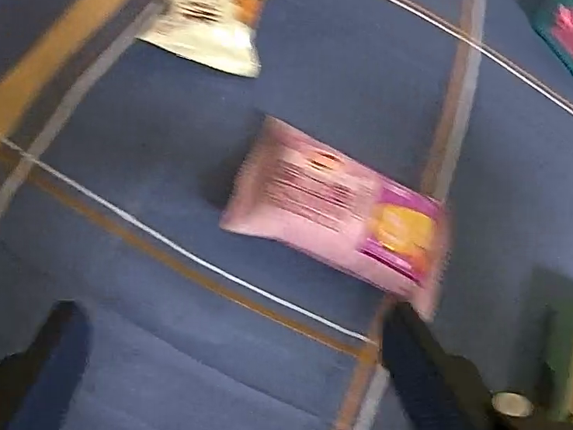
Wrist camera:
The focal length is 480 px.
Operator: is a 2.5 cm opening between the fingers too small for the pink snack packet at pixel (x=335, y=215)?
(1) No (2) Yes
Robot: 2
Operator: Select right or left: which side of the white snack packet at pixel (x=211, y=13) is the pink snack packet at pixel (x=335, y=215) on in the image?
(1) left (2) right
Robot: 2
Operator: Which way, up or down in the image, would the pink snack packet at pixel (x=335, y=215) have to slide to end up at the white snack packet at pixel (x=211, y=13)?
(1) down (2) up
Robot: 2
